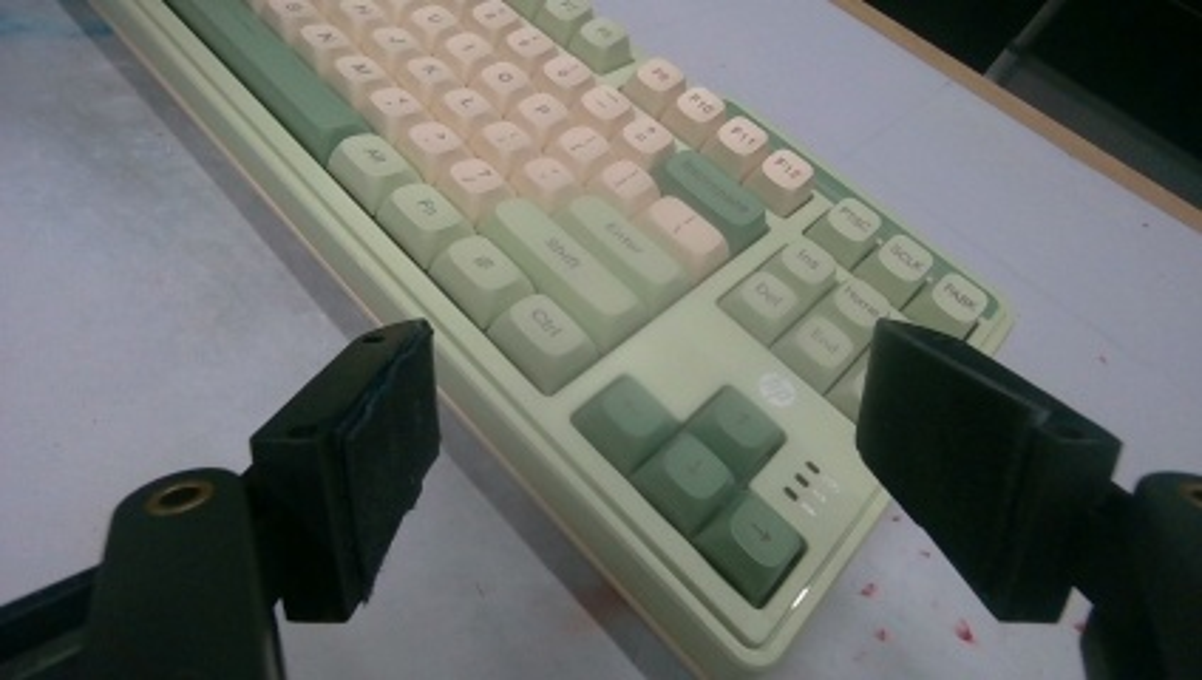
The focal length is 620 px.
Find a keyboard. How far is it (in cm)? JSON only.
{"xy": [537, 194], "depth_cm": 17.6}
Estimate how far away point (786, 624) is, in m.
0.128
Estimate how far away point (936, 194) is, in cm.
29.1
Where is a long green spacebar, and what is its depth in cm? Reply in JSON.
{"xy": [276, 77], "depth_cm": 18.0}
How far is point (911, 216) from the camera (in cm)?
27.4
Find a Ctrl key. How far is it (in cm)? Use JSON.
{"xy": [537, 332], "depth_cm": 14.7}
